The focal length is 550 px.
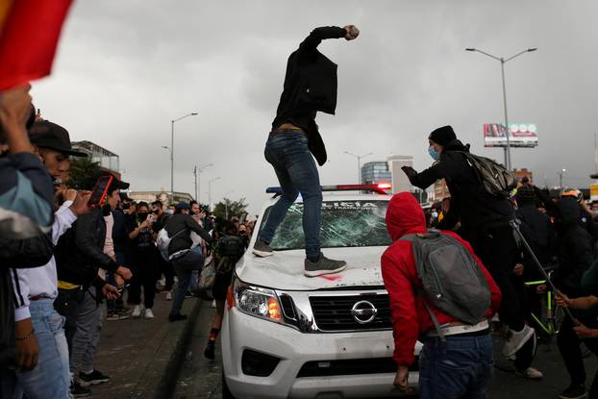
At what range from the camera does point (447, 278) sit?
2.65 m

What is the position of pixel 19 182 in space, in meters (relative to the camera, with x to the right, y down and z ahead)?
(-0.73, -0.04, 1.43)

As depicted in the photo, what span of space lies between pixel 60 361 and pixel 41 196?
50.3 inches

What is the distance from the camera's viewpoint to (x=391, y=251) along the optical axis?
2.80m

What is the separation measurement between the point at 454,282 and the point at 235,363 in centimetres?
161

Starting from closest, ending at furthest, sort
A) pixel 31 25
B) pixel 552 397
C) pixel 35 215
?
pixel 31 25
pixel 35 215
pixel 552 397

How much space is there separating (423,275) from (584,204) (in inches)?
275

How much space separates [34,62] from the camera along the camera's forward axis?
3.97 feet

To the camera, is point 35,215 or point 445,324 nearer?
point 35,215

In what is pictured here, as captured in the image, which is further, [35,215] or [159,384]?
[159,384]

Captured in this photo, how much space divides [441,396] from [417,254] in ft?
2.23

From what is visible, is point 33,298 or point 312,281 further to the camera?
point 312,281

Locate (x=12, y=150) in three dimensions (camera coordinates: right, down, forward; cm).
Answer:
(-77, -13, 149)

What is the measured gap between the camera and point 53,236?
110 inches

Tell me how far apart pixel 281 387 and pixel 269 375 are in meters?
0.11

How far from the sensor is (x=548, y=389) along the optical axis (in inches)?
184

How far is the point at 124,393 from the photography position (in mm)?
4492

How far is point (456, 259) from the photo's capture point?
8.93 ft

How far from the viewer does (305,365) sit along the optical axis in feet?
11.1

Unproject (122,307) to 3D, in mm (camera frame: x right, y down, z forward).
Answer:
(-3052, 1863, 9539)

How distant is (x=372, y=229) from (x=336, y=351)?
1853mm

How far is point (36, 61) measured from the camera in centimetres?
121

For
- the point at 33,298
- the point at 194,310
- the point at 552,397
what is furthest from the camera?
the point at 194,310
